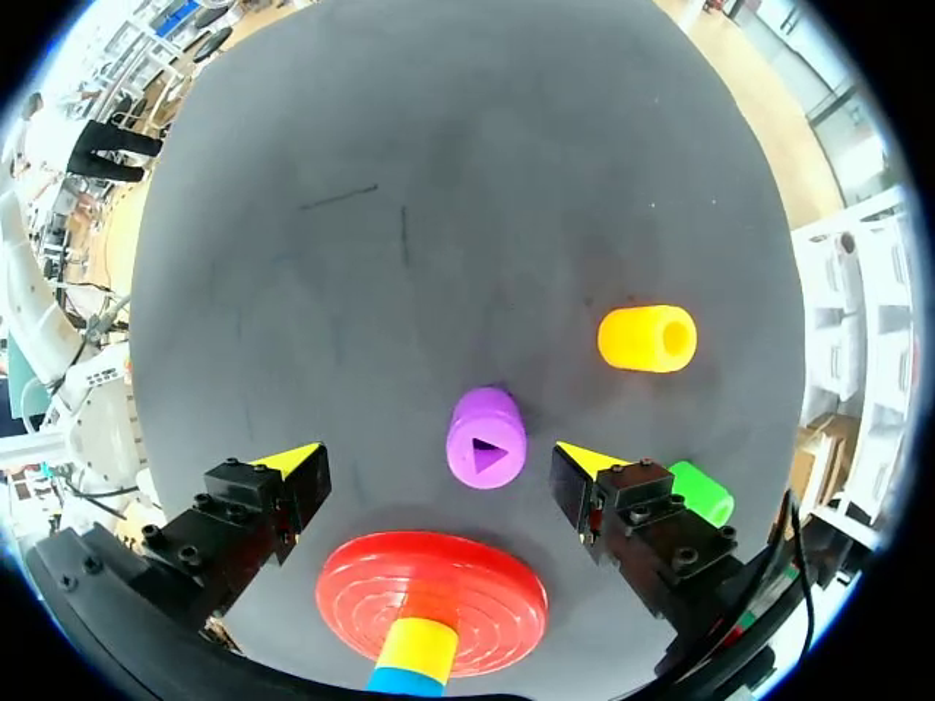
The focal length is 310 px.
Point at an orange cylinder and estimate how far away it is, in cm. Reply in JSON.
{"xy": [650, 339], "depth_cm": 10.2}
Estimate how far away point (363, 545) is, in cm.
16.2
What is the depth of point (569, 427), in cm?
15.4
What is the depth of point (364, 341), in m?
0.17
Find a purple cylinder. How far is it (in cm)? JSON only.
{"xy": [485, 434], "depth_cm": 10.8}
